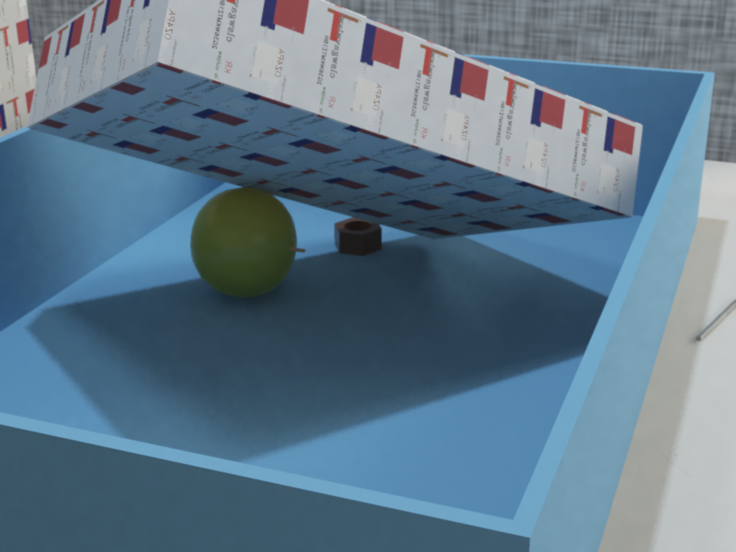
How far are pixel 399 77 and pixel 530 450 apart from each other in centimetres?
20.4

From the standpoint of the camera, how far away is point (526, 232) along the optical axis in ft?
2.820

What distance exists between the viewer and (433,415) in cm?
61.2

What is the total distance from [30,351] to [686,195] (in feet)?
1.404

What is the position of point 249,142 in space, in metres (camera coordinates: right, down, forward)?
(-0.066, -0.075, 0.626)

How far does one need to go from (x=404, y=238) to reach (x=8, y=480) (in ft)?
1.621

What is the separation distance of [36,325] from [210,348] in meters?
0.121

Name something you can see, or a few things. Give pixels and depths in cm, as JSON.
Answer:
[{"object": "box", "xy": [333, 115], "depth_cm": 55.8}]

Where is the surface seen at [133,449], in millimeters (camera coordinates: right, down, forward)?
(-76, 57, 366)

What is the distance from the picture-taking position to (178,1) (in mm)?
514

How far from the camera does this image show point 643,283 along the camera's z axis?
53.8 centimetres

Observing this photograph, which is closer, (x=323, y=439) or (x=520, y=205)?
(x=323, y=439)

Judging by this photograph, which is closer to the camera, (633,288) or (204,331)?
(633,288)

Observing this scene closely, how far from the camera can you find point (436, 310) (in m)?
0.733

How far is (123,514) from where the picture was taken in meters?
0.377

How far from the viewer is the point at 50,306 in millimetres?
745

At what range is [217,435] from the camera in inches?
23.42
